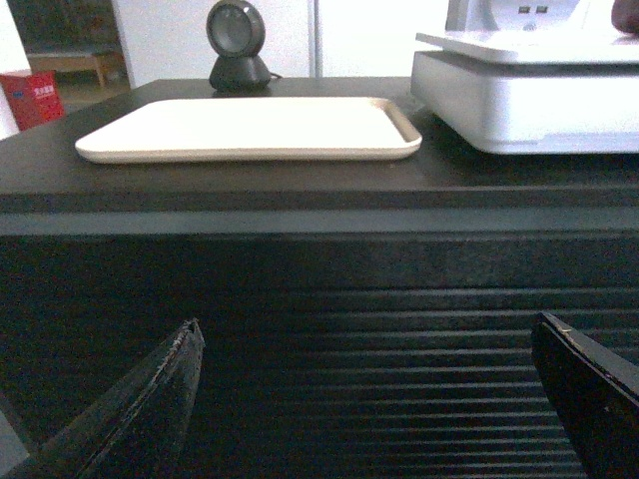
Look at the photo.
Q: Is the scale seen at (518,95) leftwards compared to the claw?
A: no
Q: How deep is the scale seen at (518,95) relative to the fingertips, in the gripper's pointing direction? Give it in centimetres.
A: 22.7 centimetres
